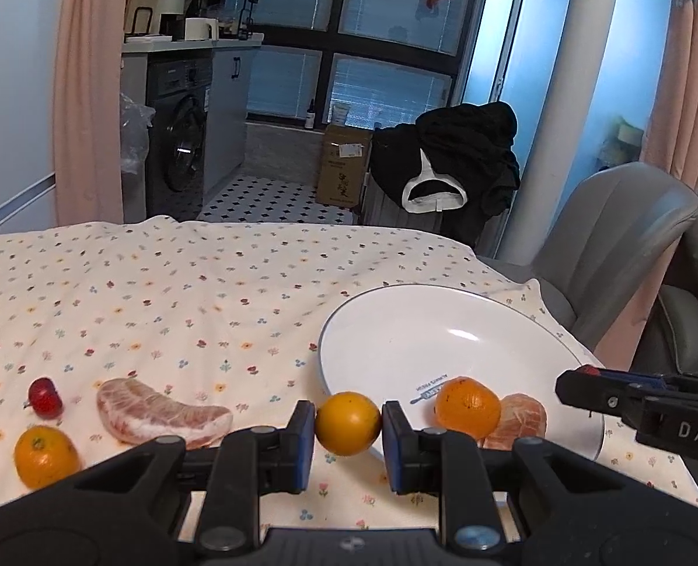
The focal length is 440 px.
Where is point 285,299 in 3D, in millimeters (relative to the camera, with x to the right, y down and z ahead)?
(-55, 14, 375)

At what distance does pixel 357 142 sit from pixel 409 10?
3.060 feet

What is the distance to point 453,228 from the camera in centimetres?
121.1

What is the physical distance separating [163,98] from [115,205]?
530 millimetres

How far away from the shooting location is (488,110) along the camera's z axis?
3.931 feet

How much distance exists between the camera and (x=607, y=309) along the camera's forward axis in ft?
2.874

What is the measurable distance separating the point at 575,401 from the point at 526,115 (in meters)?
1.475

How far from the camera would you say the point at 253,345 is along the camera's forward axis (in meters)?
0.316

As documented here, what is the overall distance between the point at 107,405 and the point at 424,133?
111.5 centimetres

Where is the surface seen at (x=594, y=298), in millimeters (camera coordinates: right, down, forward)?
(590, 30, 926)

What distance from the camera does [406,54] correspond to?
2384 millimetres

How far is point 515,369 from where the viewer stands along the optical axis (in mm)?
326

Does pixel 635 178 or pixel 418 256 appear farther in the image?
pixel 635 178

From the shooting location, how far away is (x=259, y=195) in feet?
8.101

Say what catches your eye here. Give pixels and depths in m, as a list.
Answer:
- small round citrus (348, 424): 0.135 m
- peeled curved pomelo segment (163, 419): 0.220 m
- small red fruit (44, 397): 0.211 m

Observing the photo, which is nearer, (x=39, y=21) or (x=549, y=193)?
(x=39, y=21)

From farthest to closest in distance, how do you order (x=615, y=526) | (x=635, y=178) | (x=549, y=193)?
(x=549, y=193)
(x=635, y=178)
(x=615, y=526)

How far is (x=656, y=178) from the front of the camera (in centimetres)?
88.5
